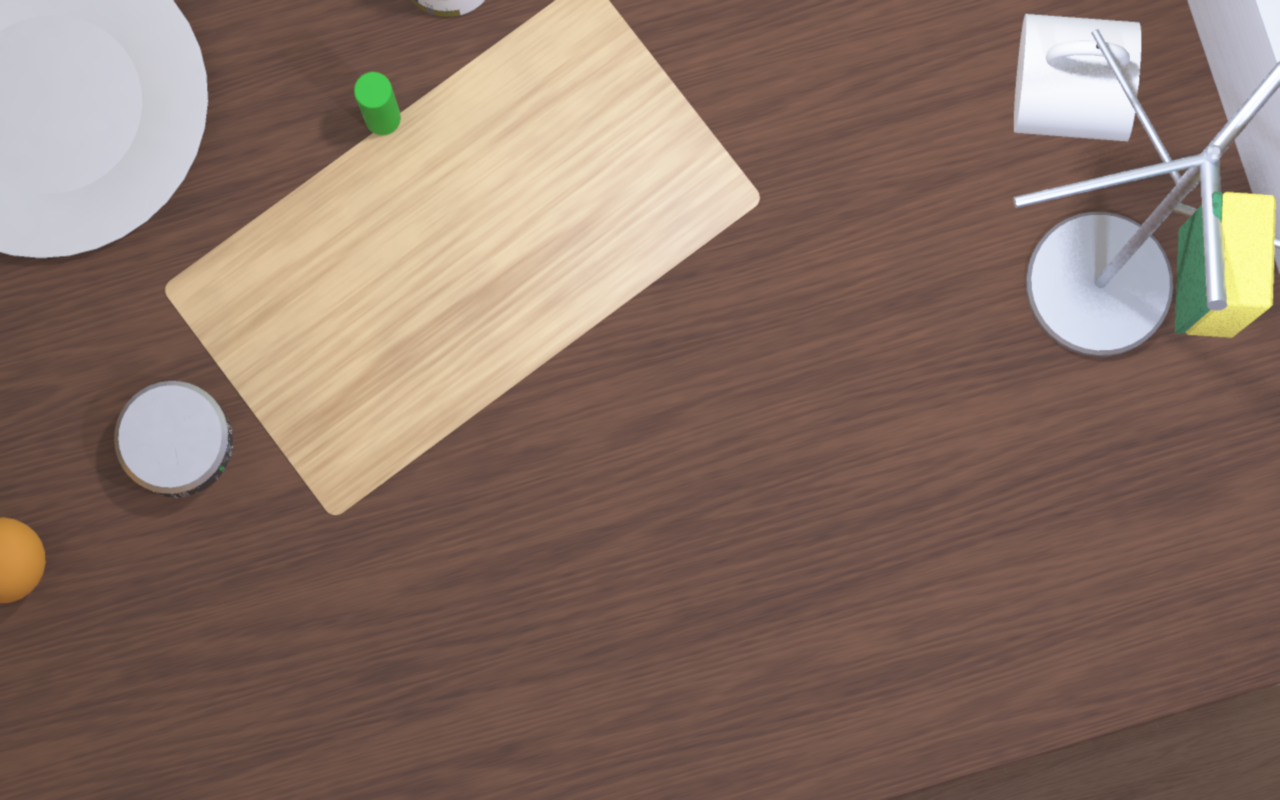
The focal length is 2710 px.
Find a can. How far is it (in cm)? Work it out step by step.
Position in the image: (173, 439)
Endpoints: (131, 398), (214, 480)
Span in pixels = sqrt((214 - 131)**2 + (480 - 398)**2) = 117 px
Physical span ~ 8.8 cm
Depth = focal length * physical span / span in pixels = 2710 * 8.8 / 117 = 203.8 cm
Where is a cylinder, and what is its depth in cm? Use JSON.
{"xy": [377, 103], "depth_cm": 201.4}
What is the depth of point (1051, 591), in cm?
204.6
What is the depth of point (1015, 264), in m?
2.084
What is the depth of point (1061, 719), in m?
2.031
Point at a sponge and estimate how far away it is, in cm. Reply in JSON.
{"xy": [1240, 265], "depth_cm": 164.2}
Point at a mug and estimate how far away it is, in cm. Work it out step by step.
Position in the image: (1075, 78)
Endpoints: (1017, 73), (1138, 82)
Span in pixels = sqrt((1138 - 1017)**2 + (82 - 73)**2) = 121 px
Physical span ~ 7.9 cm
Depth = focal length * physical span / span in pixels = 2710 * 7.9 / 121 = 176.9 cm
